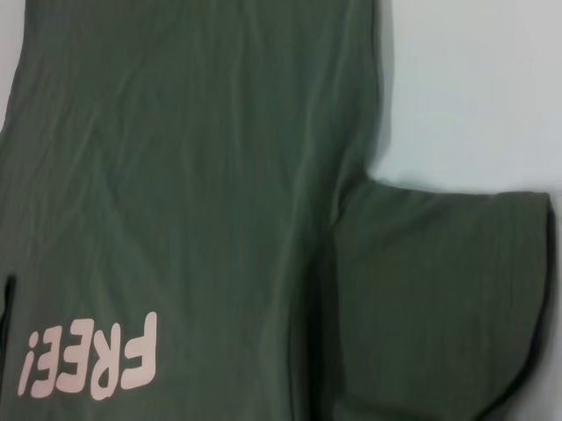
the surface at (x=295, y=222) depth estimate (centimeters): 29.0
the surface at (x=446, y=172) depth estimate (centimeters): 24.8
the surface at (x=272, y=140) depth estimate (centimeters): 33.0
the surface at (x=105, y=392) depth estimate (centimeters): 36.0
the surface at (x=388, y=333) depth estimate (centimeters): 24.0
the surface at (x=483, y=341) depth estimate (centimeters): 21.3
